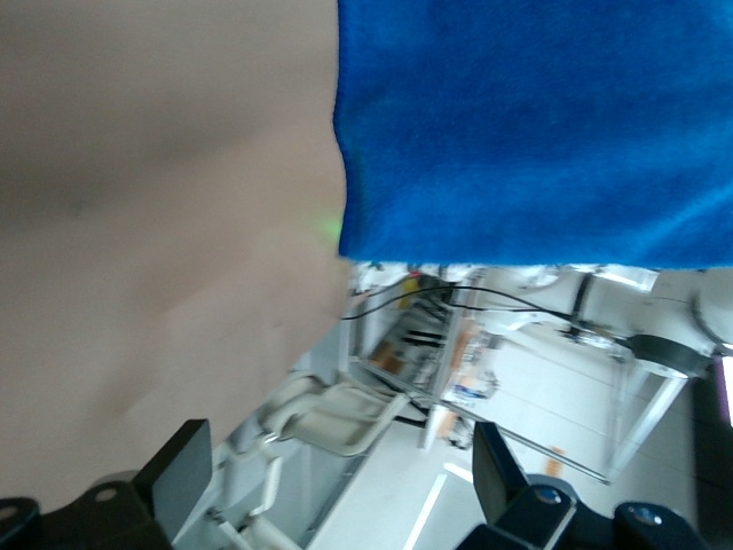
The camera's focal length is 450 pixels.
**what is distance of the surface at (298, 159) to the camera
Answer in a sentence.**
That's 27.8 in.

**Checking: how far is the towel near (526, 126) from my camera right now? Tell me briefly.**
Maybe 7.3 in.

**I'm trying to tell which is farther from the camera, the surface at (686, 61) or the surface at (207, 321). Tell me briefly.**
Looks like the surface at (207, 321).

**Compute the depth of the surface at (143, 416) in camera coordinates. Tell me briefly.**
Somewhere near 23.4 in.

**Which one is more distant from the lens: the surface at (210, 70) or the surface at (482, 456)? Tell me briefly.**
The surface at (210, 70), I'd say.

**Estimate how far from the lens the surface at (324, 267) is. Tell me briefly.**
Around 35.5 in.

